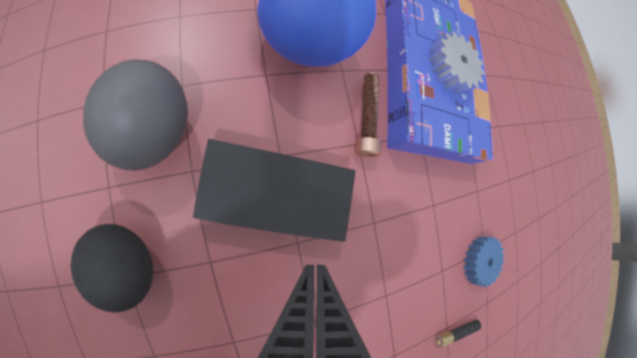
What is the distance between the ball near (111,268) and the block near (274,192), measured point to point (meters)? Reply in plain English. Straight-line distance, the ball near (111,268) to the block near (274,192): 0.082m.
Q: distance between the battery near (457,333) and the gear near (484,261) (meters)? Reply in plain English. The direct distance between the battery near (457,333) and the gear near (484,261) works out to 0.060m.
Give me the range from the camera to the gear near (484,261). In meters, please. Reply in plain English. From the lens, the gear near (484,261) is about 0.191m away.
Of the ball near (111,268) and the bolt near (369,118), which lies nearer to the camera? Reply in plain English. Comparing the ball near (111,268) with the bolt near (369,118), the nearer to the camera is the ball.
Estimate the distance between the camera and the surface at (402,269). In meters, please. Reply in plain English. In this image, the depth of the surface at (402,269) is roughly 0.181m.
